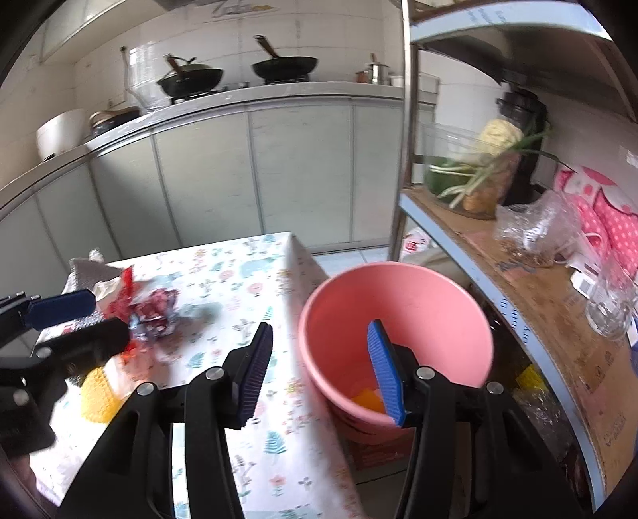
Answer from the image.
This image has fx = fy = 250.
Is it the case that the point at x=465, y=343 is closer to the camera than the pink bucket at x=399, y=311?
Yes

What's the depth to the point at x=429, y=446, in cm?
Roughly 4.4 centimeters

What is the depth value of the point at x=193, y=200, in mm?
Roughly 899 millimeters

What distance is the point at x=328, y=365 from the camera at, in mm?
Roughly 311 millimeters

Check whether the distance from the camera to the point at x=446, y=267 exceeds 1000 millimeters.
No

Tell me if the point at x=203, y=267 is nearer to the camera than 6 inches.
No

